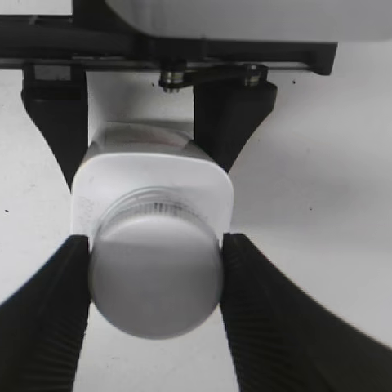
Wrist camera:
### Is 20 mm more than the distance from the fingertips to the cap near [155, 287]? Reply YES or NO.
YES

